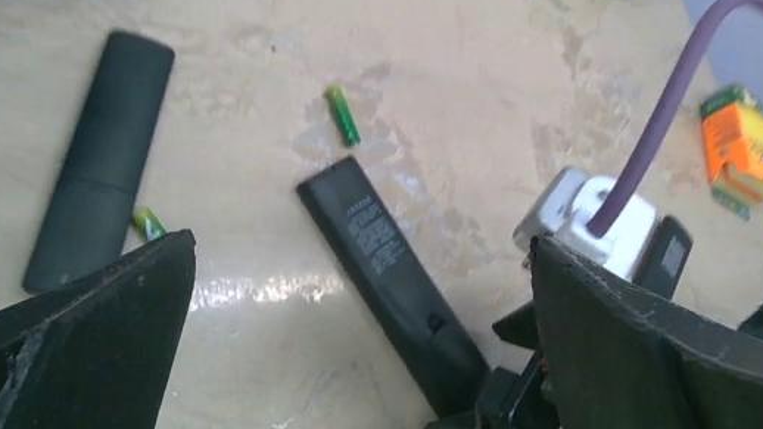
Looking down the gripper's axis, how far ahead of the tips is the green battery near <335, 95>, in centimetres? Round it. 21 centimetres from the fingertips.
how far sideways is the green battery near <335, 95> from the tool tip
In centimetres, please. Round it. Close to 3 centimetres left.
